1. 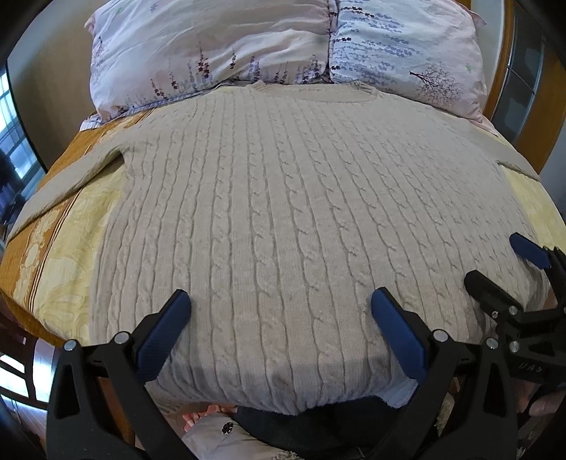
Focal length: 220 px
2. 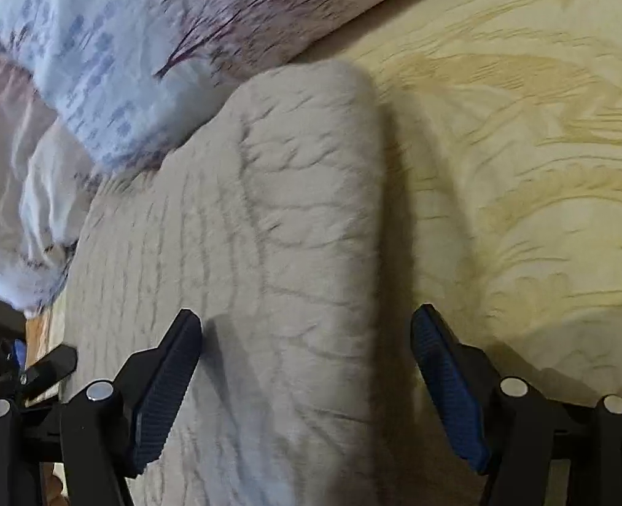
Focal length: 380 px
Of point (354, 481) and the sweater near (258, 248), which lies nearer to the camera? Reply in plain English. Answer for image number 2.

It's point (354, 481).

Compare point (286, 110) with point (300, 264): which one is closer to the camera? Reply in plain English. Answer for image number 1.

Point (300, 264), it seems.

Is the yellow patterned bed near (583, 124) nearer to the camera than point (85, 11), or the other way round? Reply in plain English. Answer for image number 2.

Should be the yellow patterned bed near (583, 124).

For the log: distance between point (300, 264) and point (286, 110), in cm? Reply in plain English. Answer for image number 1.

Just about 21.2 centimeters.

